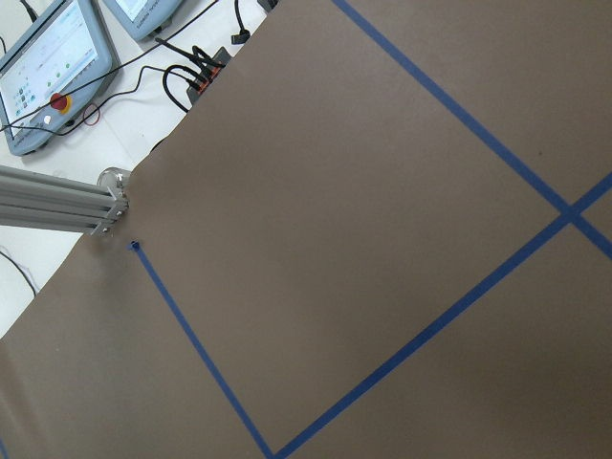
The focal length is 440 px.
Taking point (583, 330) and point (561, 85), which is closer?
point (583, 330)

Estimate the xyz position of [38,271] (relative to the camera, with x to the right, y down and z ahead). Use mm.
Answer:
(-510, 82, 838)

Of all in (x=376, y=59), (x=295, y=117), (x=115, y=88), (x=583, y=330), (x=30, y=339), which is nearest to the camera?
(x=583, y=330)

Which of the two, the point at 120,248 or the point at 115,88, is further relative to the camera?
the point at 115,88

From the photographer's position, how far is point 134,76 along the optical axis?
0.77m

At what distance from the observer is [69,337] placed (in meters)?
0.64

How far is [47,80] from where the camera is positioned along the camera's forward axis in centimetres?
82.5

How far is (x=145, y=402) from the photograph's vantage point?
569 mm

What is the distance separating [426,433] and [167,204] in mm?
408

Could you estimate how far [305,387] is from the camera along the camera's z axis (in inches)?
18.91

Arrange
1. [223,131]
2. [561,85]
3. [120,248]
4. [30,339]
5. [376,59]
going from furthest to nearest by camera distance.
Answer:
[30,339]
[120,248]
[223,131]
[376,59]
[561,85]

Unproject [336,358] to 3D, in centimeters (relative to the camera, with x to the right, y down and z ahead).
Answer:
(3.1, 13.8, 46.9)

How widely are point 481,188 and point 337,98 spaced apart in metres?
0.18

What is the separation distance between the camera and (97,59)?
77.0 centimetres

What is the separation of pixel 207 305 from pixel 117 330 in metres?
0.15

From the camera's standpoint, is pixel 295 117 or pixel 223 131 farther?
pixel 223 131

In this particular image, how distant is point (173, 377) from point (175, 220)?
0.651 feet

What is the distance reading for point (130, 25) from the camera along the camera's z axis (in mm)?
751

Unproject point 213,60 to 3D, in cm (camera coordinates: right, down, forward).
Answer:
(-13.7, -24.6, 64.9)

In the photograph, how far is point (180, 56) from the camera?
28.73 inches

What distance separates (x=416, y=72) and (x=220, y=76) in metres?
0.25

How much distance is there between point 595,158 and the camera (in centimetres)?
38.7

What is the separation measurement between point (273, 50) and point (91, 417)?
0.55m
